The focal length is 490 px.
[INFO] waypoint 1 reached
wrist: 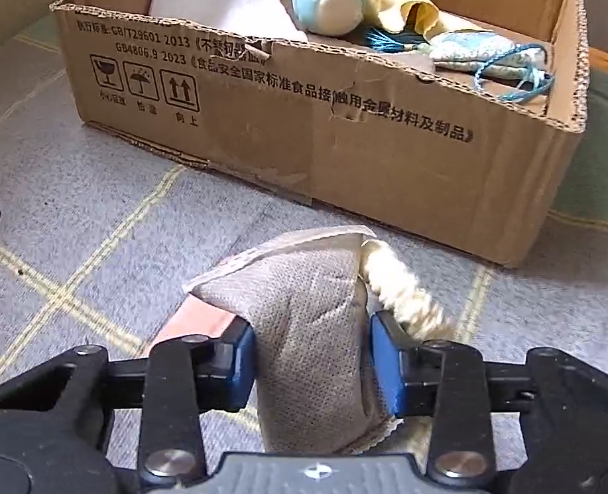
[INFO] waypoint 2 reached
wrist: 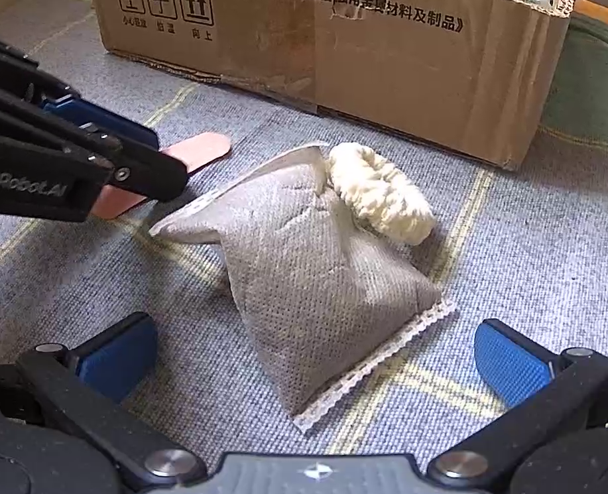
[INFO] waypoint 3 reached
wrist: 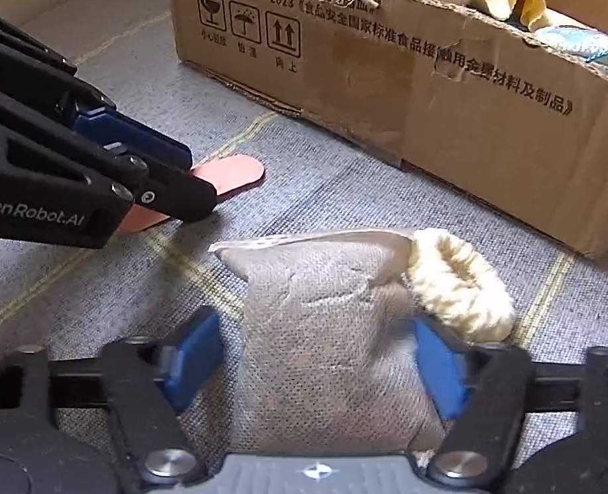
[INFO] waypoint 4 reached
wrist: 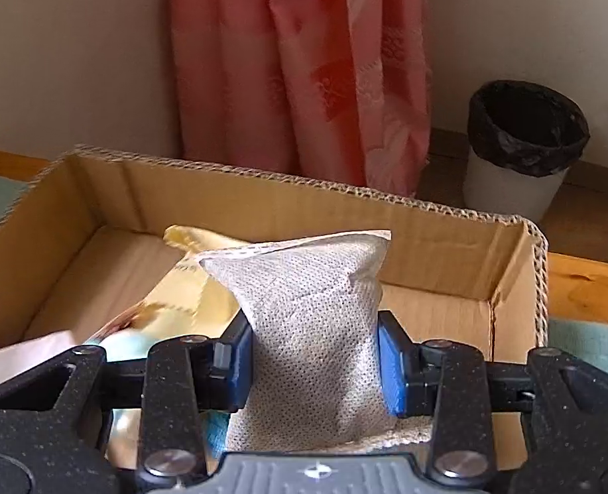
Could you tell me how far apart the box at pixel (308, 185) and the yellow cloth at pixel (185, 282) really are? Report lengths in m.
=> 0.082
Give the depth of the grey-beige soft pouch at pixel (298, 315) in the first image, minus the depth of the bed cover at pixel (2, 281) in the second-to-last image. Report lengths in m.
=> -0.051
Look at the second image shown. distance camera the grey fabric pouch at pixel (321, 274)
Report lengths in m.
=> 0.144
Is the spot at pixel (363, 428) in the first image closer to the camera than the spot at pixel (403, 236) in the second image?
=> Yes.
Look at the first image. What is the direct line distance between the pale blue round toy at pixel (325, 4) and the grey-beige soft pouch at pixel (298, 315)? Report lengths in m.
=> 0.224
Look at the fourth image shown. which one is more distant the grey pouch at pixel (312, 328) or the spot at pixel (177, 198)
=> spot at pixel (177, 198)
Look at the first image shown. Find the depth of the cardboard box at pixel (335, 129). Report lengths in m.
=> 0.189
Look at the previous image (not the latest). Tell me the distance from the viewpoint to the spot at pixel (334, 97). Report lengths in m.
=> 0.216
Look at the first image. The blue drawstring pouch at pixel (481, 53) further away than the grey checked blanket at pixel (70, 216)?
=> Yes.
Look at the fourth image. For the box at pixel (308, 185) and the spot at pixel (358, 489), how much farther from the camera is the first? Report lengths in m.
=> 0.178
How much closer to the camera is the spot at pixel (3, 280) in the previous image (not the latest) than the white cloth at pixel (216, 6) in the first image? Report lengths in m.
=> 0.124
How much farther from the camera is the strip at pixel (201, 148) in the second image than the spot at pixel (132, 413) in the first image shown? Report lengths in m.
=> 0.063
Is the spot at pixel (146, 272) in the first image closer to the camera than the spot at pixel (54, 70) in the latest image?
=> Yes.
